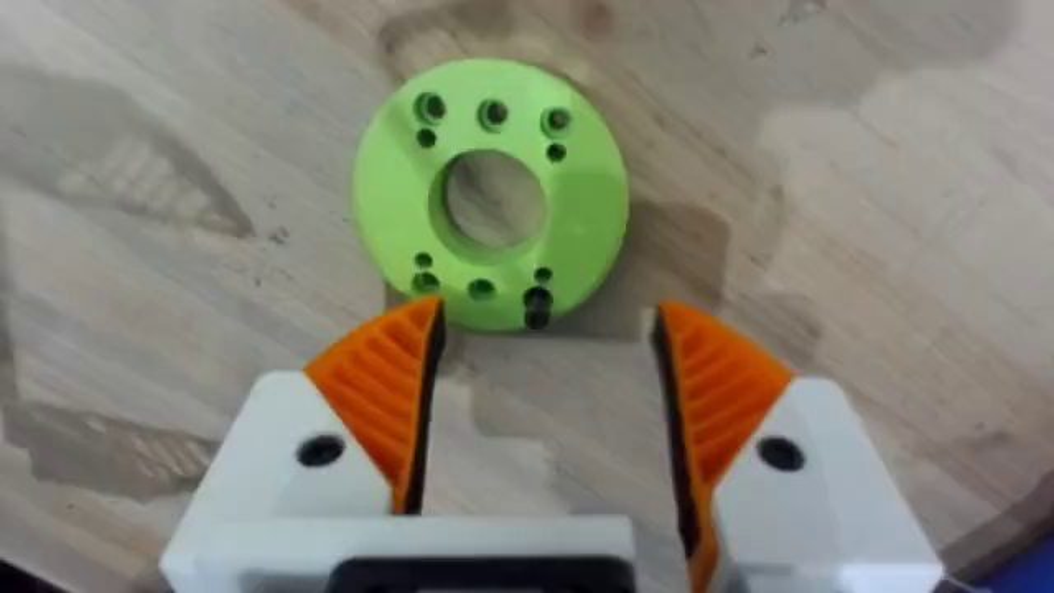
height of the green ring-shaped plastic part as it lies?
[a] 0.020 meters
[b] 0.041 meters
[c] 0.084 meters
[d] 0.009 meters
[a] 0.020 meters
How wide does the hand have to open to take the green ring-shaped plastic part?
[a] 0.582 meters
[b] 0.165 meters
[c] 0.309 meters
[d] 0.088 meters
[d] 0.088 meters
